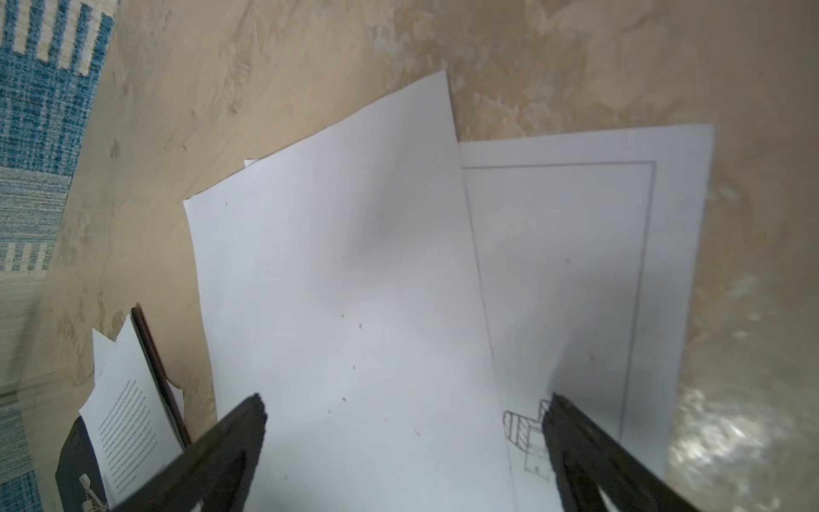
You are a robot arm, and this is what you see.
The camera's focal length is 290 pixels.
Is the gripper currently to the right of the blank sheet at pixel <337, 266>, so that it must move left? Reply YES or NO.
YES
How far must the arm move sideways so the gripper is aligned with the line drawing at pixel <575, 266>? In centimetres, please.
6.0 centimetres right to line up with the line drawing at pixel <575, 266>.
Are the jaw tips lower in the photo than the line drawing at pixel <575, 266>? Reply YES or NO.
YES.
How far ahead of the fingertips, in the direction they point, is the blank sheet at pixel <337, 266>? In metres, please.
0.070 metres in the pointing direction.
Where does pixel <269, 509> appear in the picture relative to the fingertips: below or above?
Pixel <269, 509> appears below the fingertips in the picture.
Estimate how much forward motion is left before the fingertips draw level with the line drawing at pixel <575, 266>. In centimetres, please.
2.4 centimetres ahead.
